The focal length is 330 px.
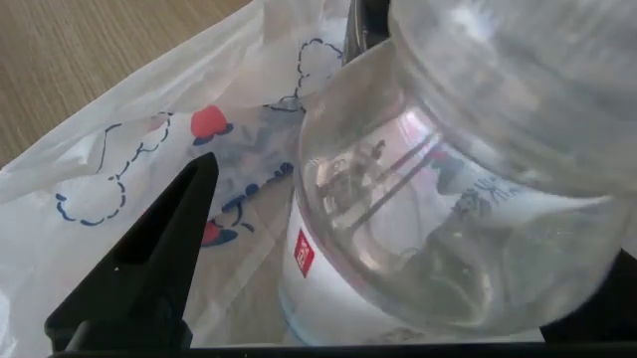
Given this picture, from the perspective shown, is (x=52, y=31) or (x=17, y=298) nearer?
(x=17, y=298)

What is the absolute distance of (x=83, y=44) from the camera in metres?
0.207

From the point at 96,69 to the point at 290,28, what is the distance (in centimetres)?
12.2

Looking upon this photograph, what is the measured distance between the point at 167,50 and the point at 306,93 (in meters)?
0.094

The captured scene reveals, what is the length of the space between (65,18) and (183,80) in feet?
0.398

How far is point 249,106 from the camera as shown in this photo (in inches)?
7.29

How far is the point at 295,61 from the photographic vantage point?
0.195 m

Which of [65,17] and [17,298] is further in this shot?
[65,17]

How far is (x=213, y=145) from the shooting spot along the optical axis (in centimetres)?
17.5

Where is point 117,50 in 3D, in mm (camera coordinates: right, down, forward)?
(-128, -81, 205)

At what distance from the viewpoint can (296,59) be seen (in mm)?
196

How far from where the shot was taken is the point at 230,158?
0.580 ft

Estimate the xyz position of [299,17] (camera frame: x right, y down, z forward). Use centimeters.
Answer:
(-1.2, -9.7, 19.4)

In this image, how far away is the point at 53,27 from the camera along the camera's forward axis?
0.212 metres

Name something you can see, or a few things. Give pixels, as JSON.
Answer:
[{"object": "clear bottle", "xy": [437, 199]}]

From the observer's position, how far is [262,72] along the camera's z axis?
18.8cm
